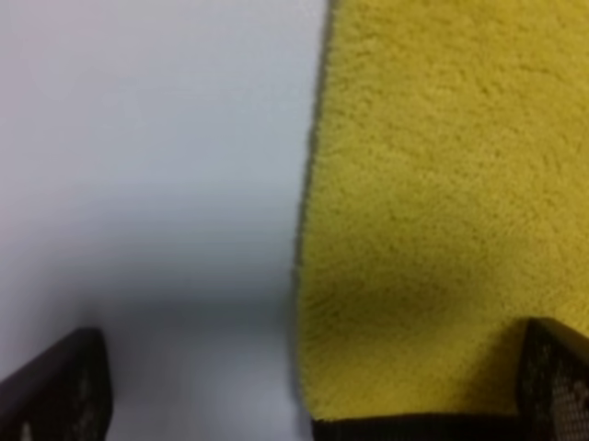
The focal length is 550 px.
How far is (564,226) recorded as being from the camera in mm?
111

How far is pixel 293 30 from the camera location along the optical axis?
0.319 ft

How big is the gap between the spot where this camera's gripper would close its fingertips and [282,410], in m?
0.014

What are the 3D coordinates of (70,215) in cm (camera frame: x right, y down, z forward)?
(-4.2, -0.2, 10.6)

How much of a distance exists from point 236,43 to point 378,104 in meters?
0.027

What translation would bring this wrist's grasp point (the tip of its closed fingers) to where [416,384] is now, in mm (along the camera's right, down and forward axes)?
(22, 4, 1)

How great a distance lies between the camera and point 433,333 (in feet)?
0.383

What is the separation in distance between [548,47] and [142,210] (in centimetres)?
8.0

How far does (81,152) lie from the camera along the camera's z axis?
102 millimetres

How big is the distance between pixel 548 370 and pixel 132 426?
0.287 feet

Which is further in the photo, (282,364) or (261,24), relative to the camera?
(282,364)

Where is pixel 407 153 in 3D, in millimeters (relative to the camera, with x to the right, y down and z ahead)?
(21, -13, 103)

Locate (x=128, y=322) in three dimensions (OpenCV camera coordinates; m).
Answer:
(-0.034, 0.020, 0.115)

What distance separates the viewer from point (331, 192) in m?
0.104

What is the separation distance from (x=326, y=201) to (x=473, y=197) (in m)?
0.029

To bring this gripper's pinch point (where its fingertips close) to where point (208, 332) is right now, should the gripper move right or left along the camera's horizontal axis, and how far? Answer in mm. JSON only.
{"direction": "left", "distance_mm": 22}

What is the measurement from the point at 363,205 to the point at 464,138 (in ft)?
0.072

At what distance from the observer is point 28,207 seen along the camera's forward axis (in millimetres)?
105

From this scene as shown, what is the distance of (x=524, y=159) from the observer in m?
0.106

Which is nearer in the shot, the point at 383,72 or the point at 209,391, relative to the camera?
the point at 383,72

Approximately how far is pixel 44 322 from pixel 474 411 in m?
0.094

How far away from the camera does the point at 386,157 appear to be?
0.337 ft

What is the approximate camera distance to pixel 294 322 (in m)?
0.118
